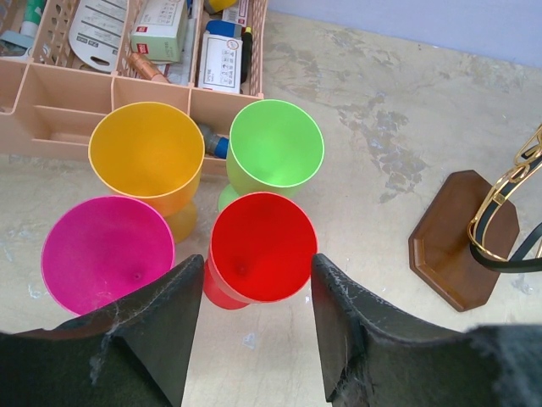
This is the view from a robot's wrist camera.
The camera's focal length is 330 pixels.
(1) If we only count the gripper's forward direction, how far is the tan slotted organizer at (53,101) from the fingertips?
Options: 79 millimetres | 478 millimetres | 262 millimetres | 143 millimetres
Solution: 262 millimetres
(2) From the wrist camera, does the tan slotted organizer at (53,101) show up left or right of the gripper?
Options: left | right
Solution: left
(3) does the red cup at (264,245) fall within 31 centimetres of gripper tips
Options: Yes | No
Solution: Yes
